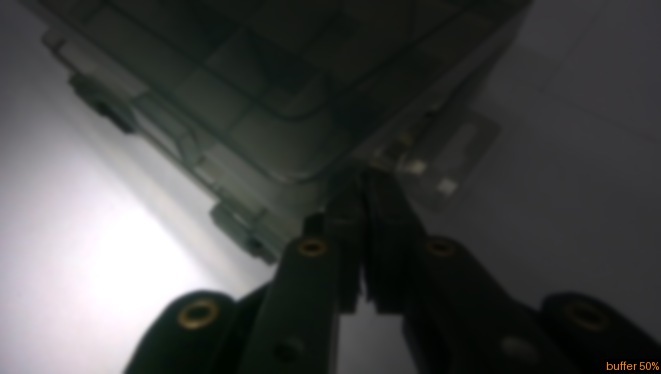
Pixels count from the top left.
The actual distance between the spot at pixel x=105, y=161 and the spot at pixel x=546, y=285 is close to twenty-three centimetres.
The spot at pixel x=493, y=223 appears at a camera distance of fourteen centimetres.
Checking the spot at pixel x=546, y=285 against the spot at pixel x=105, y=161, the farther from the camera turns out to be the spot at pixel x=105, y=161.
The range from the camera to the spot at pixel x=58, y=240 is eighteen centimetres.
